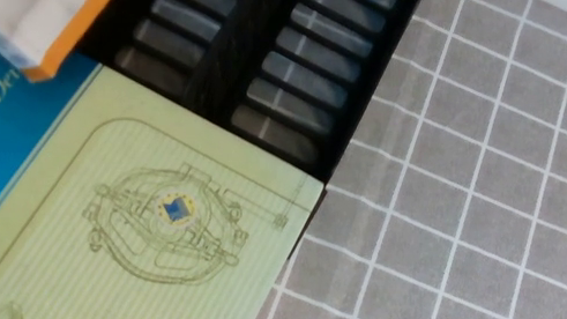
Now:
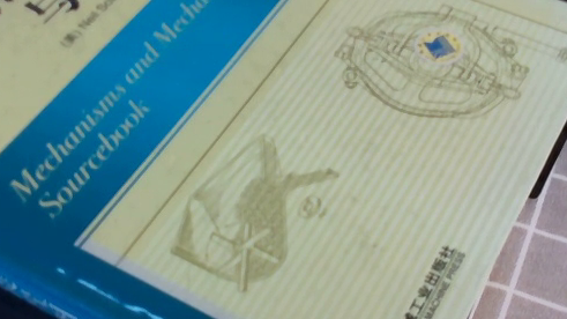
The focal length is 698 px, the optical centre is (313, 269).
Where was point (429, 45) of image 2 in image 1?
[167, 207]
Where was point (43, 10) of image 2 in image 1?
out of view
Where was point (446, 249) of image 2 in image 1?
out of view
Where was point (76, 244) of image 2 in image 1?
out of view
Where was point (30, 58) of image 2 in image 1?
out of view
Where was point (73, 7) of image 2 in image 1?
out of view
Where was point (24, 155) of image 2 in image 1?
out of view
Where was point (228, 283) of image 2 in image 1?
out of view
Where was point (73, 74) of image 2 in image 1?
out of view
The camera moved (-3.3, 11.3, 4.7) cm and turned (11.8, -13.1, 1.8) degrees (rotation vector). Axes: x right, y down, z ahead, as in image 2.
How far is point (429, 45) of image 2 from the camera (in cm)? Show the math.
In image 1: (167, 207)
Lens distortion: small
With the camera's turn undone = (167, 207) rotated by (-11.8, 13.1, -1.8) degrees = (329, 354)
Disparity in y = 354 − 45 = 309 px
Pixels from centre = 354 − 269 = 85 px
Depth = (focal length × move down − pixels from centre × move ahead) / disparity = (698 × 11.3 − 85 × 4.7) / 309 = (7887.4 − 399.5) / 309 = 7487.9 / 309 = 24.2 cm
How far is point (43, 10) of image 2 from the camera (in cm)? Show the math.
In image 1: out of view, so can't triangulate
Depth ≈ 25.2 cm
